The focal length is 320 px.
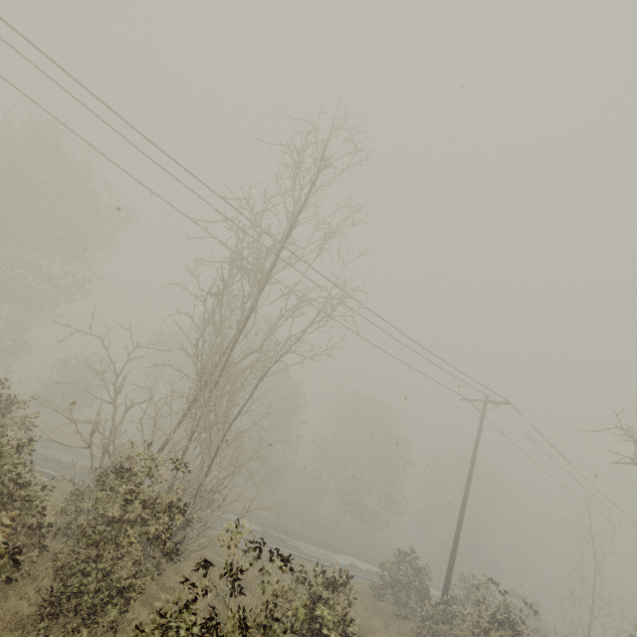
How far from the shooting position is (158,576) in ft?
30.5

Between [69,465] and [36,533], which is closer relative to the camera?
[36,533]

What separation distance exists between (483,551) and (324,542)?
1210 inches

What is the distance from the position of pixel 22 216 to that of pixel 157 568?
25569 millimetres

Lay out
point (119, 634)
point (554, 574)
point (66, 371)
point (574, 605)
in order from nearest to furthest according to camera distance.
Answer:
point (119, 634) → point (574, 605) → point (66, 371) → point (554, 574)

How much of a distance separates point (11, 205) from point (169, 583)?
23494 millimetres

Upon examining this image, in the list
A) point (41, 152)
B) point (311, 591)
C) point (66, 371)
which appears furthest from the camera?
point (66, 371)

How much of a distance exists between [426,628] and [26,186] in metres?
32.0

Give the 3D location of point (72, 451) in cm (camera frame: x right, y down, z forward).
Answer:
(-1392, 751, 1800)

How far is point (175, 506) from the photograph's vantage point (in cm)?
657

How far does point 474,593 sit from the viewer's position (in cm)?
1894

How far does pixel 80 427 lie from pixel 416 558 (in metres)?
26.4

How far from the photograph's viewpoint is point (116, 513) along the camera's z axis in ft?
19.3

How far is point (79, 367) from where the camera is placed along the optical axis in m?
26.9

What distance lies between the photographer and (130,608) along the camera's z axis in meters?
7.82

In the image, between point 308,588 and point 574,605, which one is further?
point 574,605

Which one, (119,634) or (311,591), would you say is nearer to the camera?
(119,634)
